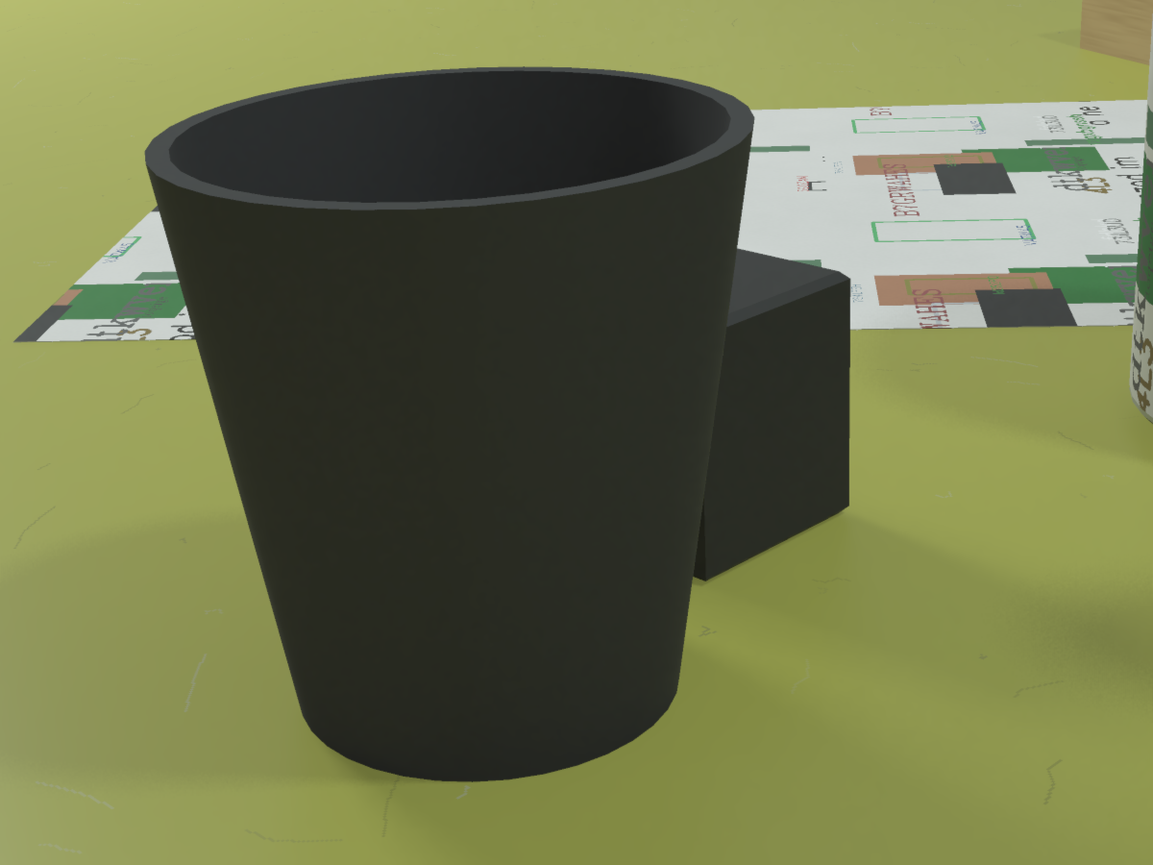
Looking through the camera, pixel (539, 864) is about 23.7 cm away.
The distance of pixel (933, 143) from the cup at (467, 391) is about 36.1 cm.
The camera's distance to pixel (837, 616) comes out to 29.3 cm.
From the lens, pixel (283, 613) is about 25.9 cm away.
The range from the camera to pixel (471, 501) is 23.4 cm.
Going straight from pixel (539, 864) to pixel (938, 610) covers 8.5 cm.
